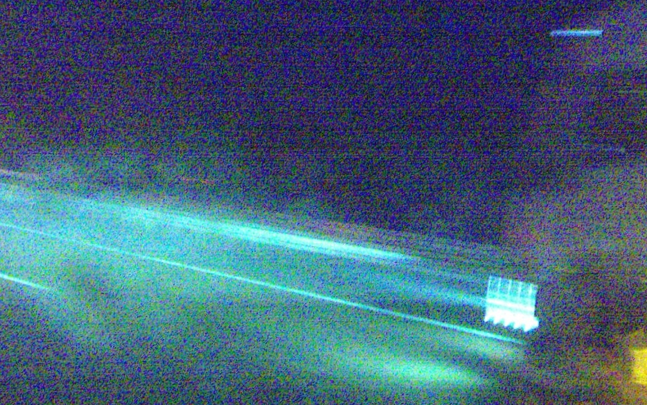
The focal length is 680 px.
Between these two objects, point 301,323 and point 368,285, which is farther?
point 368,285

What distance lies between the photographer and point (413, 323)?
9.87 metres

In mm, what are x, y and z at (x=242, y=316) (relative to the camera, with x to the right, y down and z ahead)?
(-989, 1370, 8714)

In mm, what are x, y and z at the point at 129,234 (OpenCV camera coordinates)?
(-5290, 846, 19778)

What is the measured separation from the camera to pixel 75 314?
7.70 meters

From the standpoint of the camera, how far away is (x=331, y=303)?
35.2 feet

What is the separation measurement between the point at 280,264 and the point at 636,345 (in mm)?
11581

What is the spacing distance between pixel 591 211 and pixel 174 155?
43.3m

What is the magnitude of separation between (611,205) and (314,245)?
10501mm

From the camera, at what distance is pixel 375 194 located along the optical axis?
4490 centimetres

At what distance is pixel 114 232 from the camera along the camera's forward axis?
2004 centimetres

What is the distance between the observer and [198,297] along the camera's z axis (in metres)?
9.72

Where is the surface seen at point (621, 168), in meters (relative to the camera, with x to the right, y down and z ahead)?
(2.45, -0.27, 5.38)

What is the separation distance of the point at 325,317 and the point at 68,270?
4334 millimetres

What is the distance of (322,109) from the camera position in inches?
1519

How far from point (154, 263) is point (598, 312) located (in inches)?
384

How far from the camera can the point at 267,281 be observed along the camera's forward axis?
12.4 meters

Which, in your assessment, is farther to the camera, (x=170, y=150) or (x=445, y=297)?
(x=170, y=150)

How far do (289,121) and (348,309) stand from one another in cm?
3012

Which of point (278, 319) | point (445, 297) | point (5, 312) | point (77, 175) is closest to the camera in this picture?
point (5, 312)

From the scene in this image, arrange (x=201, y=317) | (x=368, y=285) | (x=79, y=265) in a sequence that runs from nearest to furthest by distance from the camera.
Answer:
1. (x=201, y=317)
2. (x=79, y=265)
3. (x=368, y=285)

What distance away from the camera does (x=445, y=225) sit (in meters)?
25.7

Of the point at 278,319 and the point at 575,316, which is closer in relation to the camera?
the point at 575,316
